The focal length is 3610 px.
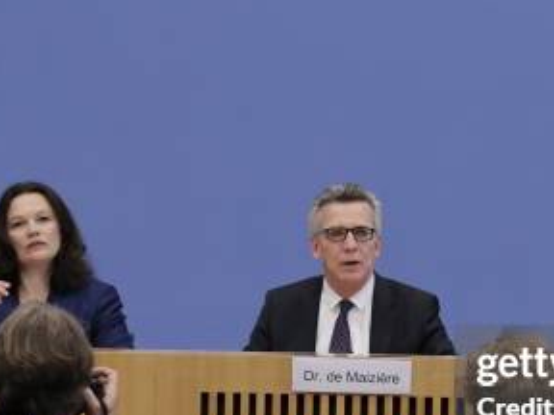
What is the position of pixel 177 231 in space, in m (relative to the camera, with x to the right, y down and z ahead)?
(-0.38, 0.09, 13.72)

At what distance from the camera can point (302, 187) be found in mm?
13682

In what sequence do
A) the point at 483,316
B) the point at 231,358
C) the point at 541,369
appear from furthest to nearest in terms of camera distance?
the point at 483,316 → the point at 231,358 → the point at 541,369

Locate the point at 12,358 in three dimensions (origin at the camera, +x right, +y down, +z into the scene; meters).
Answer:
(-0.52, 0.30, 7.17)

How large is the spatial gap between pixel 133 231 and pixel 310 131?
0.77 meters

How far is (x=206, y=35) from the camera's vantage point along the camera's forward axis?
13.6m

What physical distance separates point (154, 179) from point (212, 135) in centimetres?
28

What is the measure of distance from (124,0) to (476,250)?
1634mm

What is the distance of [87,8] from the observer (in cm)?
1364

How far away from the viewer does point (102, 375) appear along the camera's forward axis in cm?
950

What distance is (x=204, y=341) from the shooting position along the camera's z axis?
13753 mm

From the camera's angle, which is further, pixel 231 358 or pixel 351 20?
pixel 351 20

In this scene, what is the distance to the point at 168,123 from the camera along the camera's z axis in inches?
539

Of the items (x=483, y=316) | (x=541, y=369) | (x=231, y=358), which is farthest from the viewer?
(x=483, y=316)

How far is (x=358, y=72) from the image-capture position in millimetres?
13668

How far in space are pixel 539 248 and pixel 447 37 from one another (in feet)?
2.91

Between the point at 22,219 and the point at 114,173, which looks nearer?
the point at 22,219

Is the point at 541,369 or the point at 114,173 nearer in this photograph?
the point at 541,369

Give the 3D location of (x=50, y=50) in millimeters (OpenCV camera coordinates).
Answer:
(-853, -592, 13661)

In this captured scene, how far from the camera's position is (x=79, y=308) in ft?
34.3

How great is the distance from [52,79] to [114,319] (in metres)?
3.27

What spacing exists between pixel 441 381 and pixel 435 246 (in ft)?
12.7

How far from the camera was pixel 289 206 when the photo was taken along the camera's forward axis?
13.7 metres
